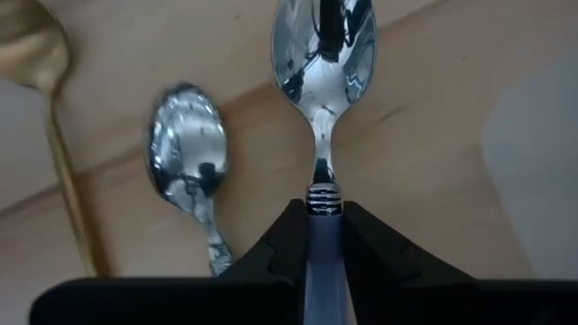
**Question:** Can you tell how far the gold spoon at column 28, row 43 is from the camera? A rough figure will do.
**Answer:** 130 mm

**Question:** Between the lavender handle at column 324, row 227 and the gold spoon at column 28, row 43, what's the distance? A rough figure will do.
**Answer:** 139 mm

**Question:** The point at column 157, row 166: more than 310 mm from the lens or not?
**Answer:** No

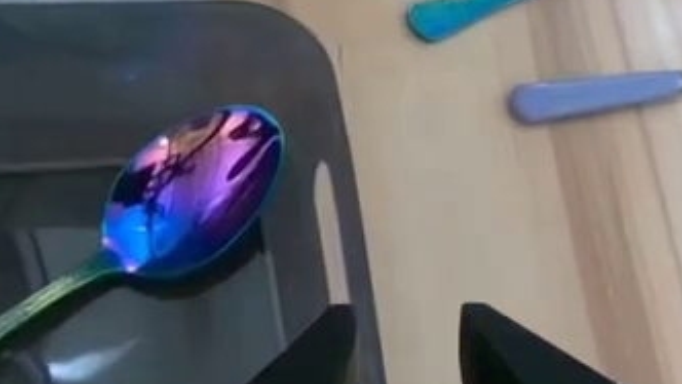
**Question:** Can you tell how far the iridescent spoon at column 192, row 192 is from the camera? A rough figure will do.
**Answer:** 200 mm

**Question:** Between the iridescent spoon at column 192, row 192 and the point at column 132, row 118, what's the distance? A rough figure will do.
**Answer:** 43 mm

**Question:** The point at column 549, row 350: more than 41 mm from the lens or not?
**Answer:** Yes

